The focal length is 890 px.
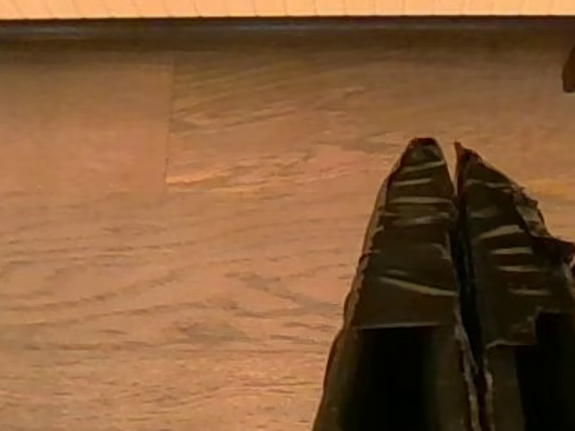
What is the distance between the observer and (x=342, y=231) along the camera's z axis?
716mm

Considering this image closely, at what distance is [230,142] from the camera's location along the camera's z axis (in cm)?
75.6

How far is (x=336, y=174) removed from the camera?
2.409ft

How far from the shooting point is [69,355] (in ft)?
2.306

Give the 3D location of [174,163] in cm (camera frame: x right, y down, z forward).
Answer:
(-9.1, -4.3, 75.3)

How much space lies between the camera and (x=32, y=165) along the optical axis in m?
0.766

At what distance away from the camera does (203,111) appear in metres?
0.769

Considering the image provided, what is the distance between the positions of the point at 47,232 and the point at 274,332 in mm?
205

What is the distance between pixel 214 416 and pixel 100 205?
200mm

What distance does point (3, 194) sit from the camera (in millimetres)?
759

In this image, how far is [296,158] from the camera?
74.4cm

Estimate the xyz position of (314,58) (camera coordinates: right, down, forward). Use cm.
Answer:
(2.5, -13.6, 77.6)

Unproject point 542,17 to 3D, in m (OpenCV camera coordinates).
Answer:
(0.189, -0.147, 0.647)

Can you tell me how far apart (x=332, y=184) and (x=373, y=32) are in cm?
14.8

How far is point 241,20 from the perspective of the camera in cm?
70.3

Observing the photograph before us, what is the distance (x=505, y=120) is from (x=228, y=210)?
0.241 meters
